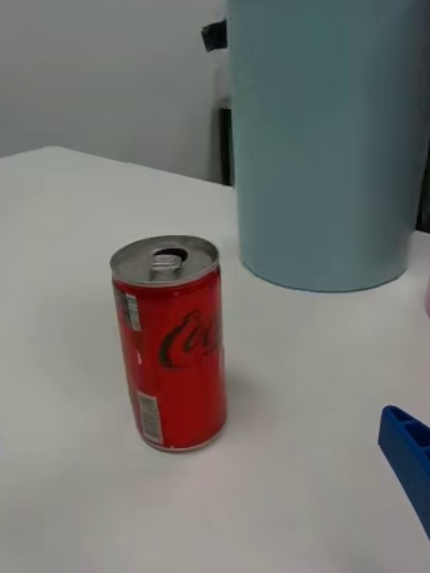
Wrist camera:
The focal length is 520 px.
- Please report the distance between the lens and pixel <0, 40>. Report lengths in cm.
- 129.2 cm.
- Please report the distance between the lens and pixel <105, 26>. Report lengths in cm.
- 149.5 cm.
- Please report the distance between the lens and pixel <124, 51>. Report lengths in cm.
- 156.9 cm.
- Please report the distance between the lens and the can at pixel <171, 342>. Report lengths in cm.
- 23.7 cm.
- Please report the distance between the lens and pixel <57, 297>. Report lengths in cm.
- 42.5 cm.
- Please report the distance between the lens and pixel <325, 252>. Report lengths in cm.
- 39.8 cm.
